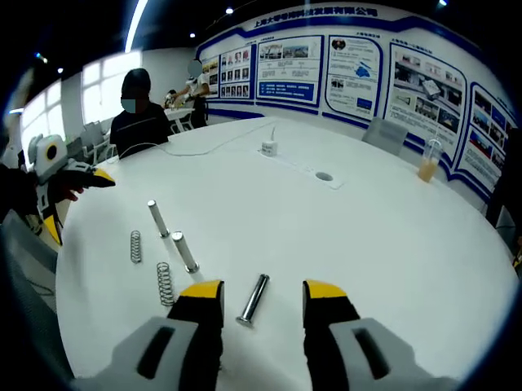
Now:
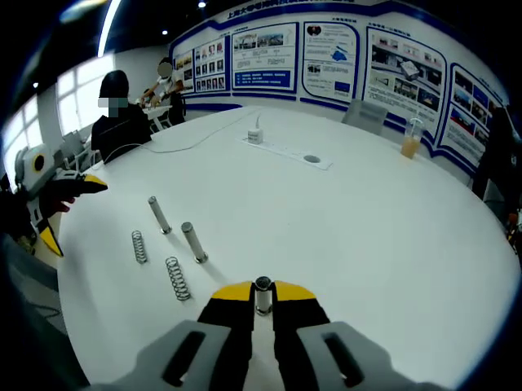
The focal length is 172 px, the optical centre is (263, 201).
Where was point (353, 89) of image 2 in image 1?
[375, 106]
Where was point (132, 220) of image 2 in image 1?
[134, 219]
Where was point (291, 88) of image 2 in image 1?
[314, 102]
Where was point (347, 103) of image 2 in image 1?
[368, 121]
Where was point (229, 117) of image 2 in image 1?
[246, 127]
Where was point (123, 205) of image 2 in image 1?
[129, 203]
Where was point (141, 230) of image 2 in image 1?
[140, 230]
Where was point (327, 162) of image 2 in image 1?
[339, 181]
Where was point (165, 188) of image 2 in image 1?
[172, 192]
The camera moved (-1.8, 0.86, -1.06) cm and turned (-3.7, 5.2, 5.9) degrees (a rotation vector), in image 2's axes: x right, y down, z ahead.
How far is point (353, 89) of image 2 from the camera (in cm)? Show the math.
In image 1: (375, 106)
Lens distortion: too large to triangulate
Depth by eye ≈ 144.1 cm
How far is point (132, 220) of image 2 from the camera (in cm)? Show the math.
In image 1: (134, 219)
Lens distortion: too large to triangulate
Depth by eye ≈ 22.7 cm
